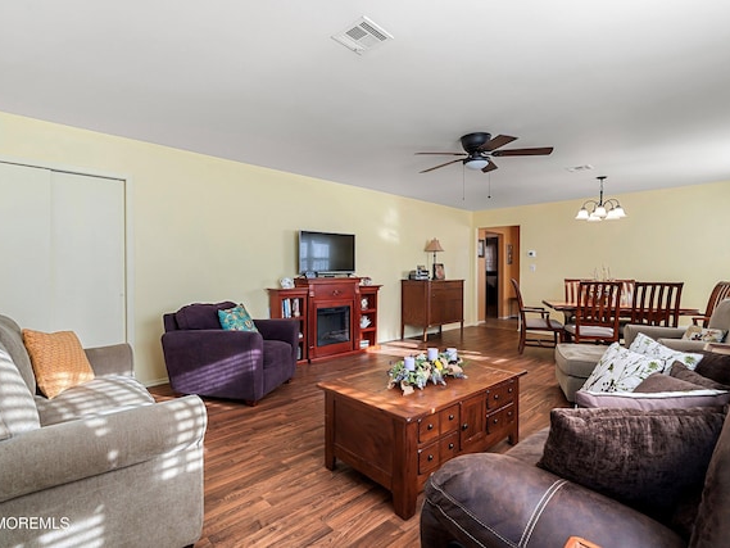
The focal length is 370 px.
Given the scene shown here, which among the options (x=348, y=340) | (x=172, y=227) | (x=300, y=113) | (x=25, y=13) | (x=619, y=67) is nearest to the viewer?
(x=25, y=13)

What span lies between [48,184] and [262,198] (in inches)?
78.5

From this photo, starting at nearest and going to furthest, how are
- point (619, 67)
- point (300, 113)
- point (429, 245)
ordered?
point (619, 67) → point (300, 113) → point (429, 245)

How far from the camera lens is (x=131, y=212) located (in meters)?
3.44

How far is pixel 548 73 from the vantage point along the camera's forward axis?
7.65 ft

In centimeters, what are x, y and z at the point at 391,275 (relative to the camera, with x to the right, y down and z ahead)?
(43, 2, 611)

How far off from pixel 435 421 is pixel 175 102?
274 cm

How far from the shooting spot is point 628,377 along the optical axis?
6.37ft

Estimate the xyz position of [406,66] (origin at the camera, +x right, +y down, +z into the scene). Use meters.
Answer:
(0.24, -1.23, 2.23)

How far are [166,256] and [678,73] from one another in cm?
426

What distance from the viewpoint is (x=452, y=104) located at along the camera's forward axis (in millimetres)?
2742

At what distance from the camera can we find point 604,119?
3.06 m

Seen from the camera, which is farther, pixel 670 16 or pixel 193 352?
pixel 193 352

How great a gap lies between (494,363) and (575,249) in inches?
128

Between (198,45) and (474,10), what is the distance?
1.43 metres

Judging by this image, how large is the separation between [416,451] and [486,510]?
852 mm

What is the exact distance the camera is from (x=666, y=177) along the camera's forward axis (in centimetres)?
501

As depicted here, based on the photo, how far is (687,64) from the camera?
2.24m

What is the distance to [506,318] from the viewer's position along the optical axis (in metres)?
8.49

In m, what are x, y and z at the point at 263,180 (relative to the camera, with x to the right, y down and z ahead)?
(-1.22, -1.12, 4.43)

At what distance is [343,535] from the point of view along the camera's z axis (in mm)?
1645

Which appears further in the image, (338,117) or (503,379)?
(338,117)

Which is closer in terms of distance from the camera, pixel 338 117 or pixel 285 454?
pixel 285 454
